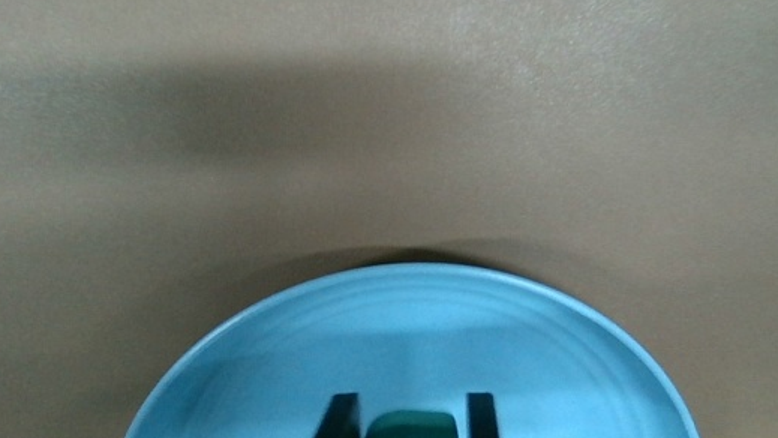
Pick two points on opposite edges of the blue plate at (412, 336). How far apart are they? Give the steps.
True span ≈ 15.9 cm
Edges: (157, 384), (677, 394)
Apparent span = √((677 - 157)² + (394 - 384)²) = 520 px
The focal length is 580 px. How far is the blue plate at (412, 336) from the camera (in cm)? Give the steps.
Depth = focal length × true span / apparent span = 580 × 15.9 / 520 = 17.7 cm
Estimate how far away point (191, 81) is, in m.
0.177
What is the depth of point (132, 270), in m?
0.189
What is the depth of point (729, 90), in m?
0.189
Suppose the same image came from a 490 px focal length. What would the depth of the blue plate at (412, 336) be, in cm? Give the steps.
Depth = focal length × true span / apparent span = 490 × 15.9 / 520 = 15.0 cm
